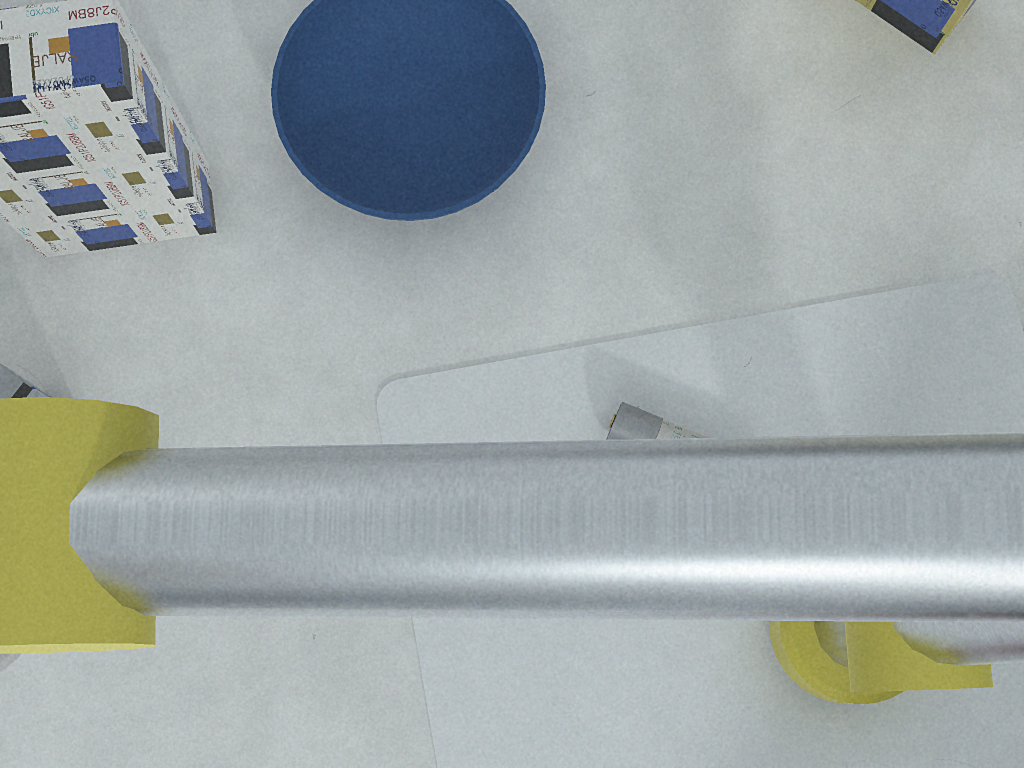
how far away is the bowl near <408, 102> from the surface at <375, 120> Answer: 0.8 inches
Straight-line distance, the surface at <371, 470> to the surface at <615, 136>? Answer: 17.4 inches
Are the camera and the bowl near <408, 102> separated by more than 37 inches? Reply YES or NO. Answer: NO
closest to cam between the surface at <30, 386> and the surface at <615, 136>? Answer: the surface at <30, 386>
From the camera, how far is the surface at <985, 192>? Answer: 28.7 inches
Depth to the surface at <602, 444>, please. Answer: 12.8 inches
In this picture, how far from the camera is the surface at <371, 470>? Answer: 12.9 inches
